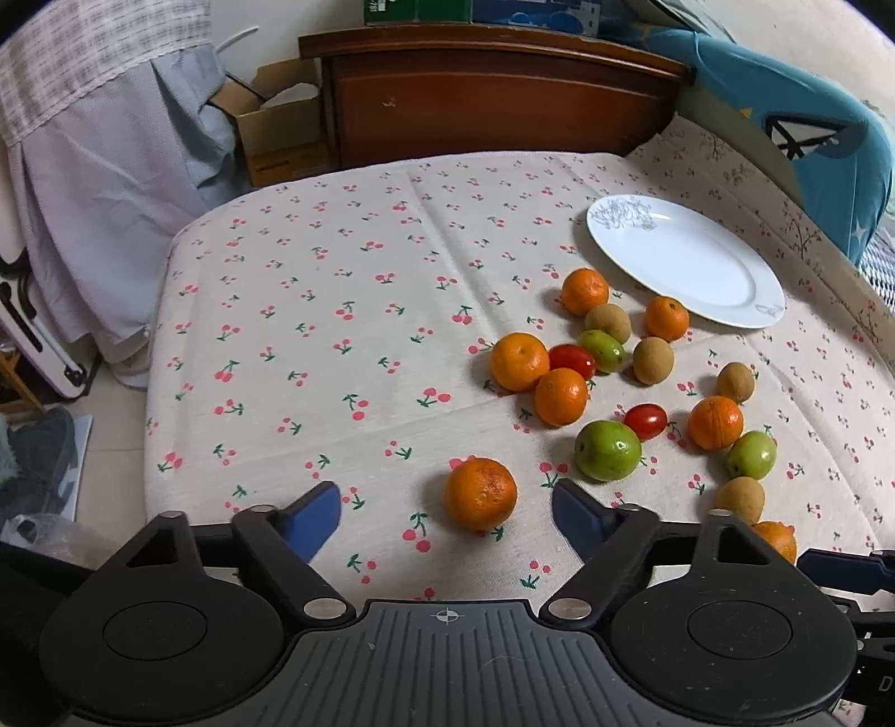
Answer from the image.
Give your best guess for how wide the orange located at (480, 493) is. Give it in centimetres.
Approximately 3.0 centimetres.
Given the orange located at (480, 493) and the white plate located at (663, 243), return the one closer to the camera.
The orange is nearer.
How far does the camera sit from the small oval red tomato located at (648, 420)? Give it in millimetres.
It's 200 millimetres away.
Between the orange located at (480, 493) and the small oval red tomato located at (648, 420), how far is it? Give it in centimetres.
Just about 10.1 centimetres.
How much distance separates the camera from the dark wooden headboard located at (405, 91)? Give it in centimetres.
Maybe 38.2 centimetres.
